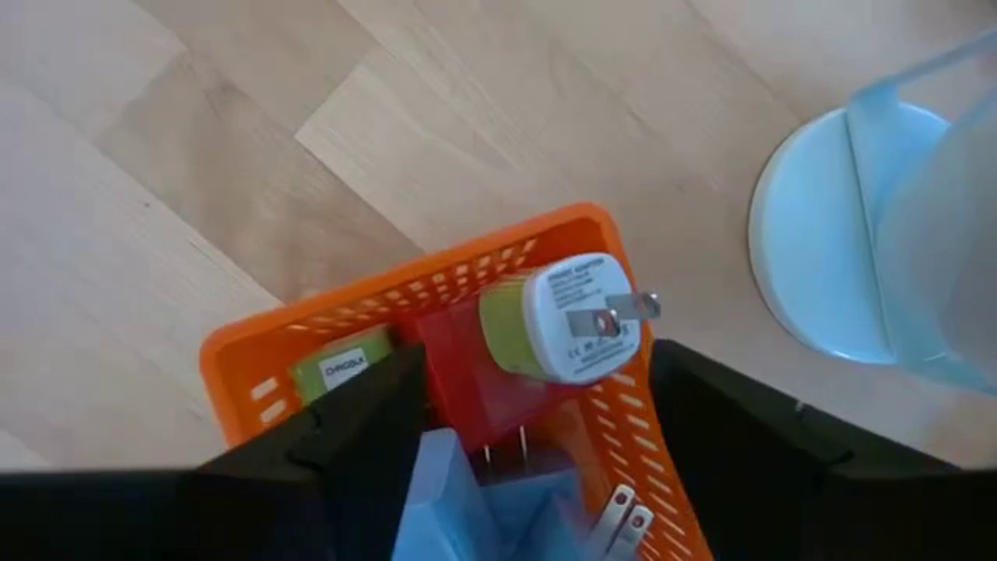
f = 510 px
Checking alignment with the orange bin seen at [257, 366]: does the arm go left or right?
left
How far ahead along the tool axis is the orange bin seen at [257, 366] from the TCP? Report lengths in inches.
~1.0 inches
